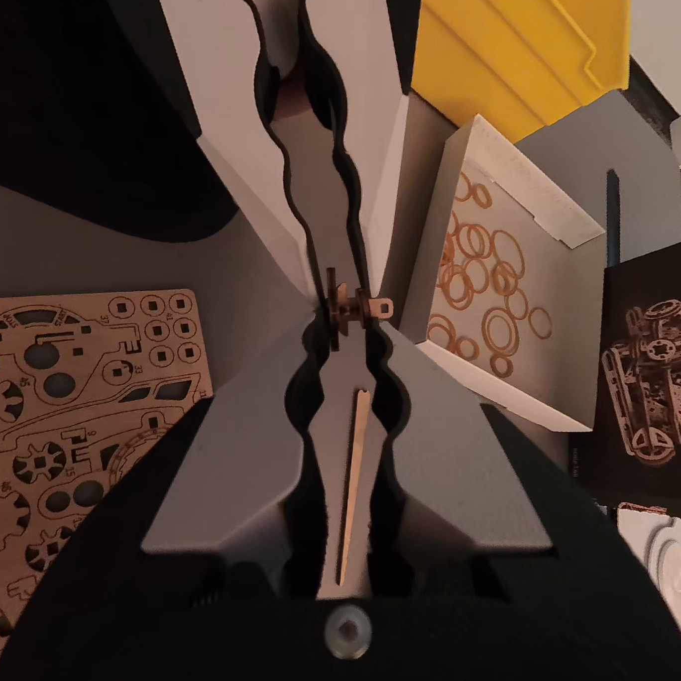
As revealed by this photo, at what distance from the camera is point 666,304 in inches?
11.54

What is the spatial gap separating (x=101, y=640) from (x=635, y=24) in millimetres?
3352

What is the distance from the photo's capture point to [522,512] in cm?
6.7

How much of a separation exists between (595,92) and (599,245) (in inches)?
5.30

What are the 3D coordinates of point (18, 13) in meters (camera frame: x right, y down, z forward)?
(-0.132, -0.134, 0.174)

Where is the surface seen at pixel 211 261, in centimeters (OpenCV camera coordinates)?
(-6.6, -4.0, 21.1)

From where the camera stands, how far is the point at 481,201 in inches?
12.87

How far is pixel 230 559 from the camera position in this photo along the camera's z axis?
2.47 inches

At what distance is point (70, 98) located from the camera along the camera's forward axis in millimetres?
178

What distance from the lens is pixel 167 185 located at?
0.635ft

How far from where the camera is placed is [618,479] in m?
0.284

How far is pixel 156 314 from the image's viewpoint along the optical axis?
0.191 m

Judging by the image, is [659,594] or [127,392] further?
[127,392]

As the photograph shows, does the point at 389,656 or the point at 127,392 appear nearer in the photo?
the point at 389,656

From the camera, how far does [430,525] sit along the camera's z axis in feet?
0.216

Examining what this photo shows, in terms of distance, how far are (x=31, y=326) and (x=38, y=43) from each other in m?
0.118

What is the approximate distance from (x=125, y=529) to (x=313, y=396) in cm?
5.2

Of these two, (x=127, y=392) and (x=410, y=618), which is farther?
(x=127, y=392)

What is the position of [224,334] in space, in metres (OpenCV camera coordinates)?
(-0.059, -0.002, 0.207)

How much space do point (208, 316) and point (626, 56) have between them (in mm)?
318

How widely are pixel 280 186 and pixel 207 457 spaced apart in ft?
0.281
